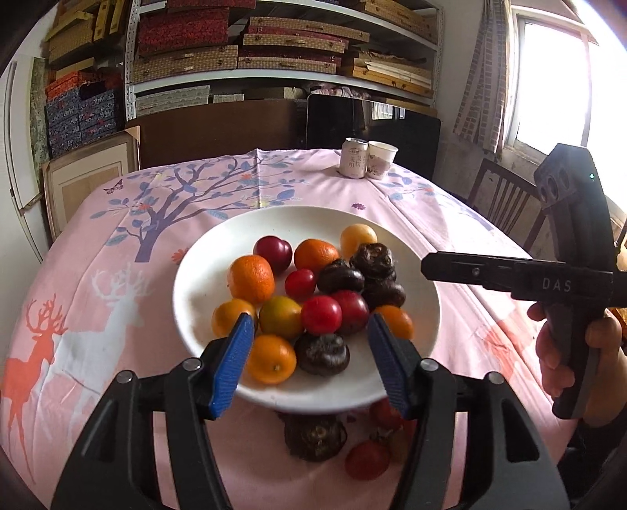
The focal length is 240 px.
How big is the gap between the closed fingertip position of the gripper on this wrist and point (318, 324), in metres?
0.034

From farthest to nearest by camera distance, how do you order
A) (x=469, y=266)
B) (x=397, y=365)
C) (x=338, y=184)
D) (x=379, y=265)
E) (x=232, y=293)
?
1. (x=338, y=184)
2. (x=379, y=265)
3. (x=232, y=293)
4. (x=469, y=266)
5. (x=397, y=365)

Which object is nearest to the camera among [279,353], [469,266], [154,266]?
[469,266]

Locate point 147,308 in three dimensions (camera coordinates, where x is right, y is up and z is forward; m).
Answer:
(-0.169, -0.052, 0.206)

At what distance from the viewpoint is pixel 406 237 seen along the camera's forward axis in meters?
0.357

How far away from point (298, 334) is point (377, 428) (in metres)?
0.097

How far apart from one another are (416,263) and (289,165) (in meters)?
0.432

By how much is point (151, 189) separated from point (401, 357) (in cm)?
54.6

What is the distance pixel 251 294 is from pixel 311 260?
0.068 m

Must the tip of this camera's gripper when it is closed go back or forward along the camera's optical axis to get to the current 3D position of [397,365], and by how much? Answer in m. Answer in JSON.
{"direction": "back", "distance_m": 0.053}

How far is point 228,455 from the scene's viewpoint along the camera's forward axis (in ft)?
0.388

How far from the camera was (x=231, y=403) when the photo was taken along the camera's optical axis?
0.497 feet

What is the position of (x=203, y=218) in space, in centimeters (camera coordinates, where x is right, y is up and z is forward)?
(-16.5, 6.2, 34.4)

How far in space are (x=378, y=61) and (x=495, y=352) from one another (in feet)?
5.271

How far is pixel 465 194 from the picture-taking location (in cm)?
132.4

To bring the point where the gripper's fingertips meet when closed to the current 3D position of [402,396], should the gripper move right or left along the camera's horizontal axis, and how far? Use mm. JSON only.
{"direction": "right", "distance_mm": 31}

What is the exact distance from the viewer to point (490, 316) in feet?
0.763

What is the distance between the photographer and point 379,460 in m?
0.109

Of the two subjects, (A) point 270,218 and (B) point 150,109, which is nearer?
(A) point 270,218

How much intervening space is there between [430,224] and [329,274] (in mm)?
285

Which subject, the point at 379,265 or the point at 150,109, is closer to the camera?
the point at 379,265

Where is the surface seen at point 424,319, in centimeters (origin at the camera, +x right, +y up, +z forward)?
(10.6, -5.7, 20.2)

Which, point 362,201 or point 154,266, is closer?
point 154,266

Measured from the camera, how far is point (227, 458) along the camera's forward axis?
116 mm

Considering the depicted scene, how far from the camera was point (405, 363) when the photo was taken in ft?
0.254

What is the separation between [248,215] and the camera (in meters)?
0.294

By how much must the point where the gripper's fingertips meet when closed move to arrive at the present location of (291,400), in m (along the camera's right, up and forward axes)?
(-0.012, -0.057, 0.006)
